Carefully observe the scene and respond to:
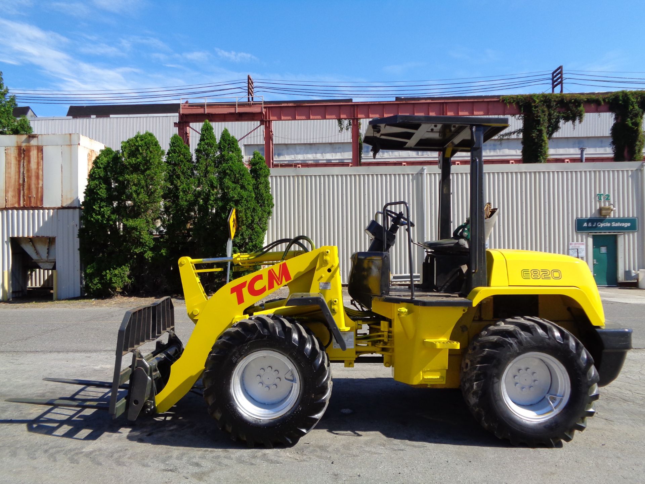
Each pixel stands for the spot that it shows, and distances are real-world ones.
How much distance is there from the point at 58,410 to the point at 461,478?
13.2ft

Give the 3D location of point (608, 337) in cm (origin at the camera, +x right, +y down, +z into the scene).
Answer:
(253, 85, 419)

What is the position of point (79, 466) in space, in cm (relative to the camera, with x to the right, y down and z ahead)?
(-185, 171, 362)

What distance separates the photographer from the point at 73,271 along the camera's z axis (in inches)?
585

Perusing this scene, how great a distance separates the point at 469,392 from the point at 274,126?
3614 centimetres

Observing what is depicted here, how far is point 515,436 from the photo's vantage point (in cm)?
389

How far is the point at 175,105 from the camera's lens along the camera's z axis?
5184cm

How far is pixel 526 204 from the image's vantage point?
55.2 feet

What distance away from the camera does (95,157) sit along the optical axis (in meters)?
16.3

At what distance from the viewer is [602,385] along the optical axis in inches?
171

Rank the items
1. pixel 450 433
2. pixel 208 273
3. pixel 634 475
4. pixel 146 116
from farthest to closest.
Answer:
1. pixel 146 116
2. pixel 208 273
3. pixel 450 433
4. pixel 634 475

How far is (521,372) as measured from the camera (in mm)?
4098

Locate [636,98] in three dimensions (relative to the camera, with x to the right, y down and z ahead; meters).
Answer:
(12.95, -5.90, 19.56)

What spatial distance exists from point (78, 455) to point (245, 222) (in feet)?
35.1

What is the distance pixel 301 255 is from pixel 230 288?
0.70 m

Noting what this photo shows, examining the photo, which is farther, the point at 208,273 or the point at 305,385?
the point at 208,273

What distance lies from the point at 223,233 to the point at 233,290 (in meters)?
10.3

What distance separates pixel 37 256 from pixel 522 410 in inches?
611

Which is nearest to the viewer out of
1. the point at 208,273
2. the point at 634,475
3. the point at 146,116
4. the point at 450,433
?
the point at 634,475

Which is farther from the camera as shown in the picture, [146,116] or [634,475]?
[146,116]

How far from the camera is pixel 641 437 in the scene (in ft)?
13.7

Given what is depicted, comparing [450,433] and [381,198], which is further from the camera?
[381,198]

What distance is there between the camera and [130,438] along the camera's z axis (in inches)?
163
